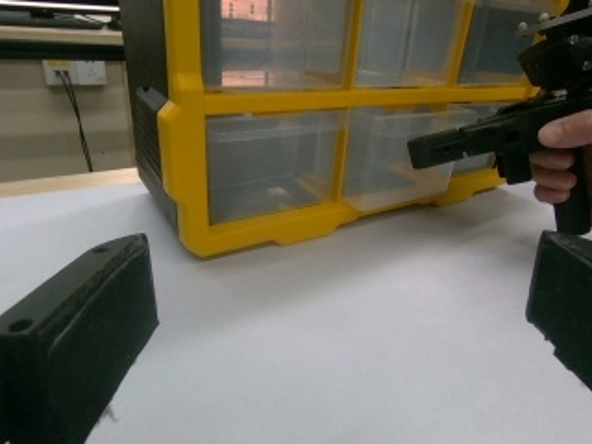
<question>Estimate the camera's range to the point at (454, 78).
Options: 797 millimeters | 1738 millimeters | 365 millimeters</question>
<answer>365 millimeters</answer>
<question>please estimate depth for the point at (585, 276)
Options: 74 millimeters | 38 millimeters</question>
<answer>74 millimeters</answer>
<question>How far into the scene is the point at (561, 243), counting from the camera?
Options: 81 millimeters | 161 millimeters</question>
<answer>81 millimeters</answer>
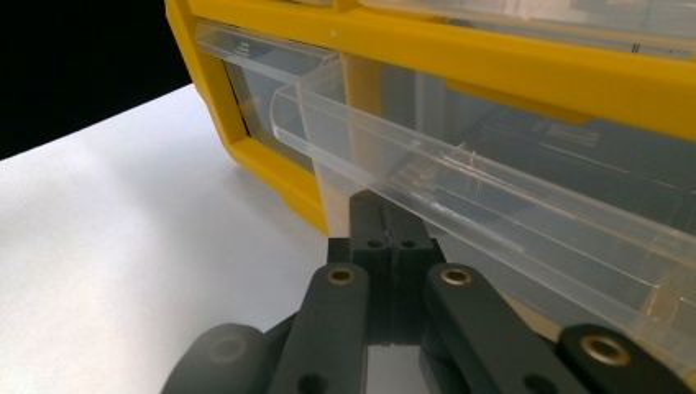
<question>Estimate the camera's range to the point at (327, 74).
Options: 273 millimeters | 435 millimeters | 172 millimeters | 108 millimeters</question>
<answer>108 millimeters</answer>
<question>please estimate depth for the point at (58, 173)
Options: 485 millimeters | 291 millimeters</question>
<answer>291 millimeters</answer>
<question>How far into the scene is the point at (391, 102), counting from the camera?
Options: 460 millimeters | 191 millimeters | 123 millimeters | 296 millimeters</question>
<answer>123 millimeters</answer>
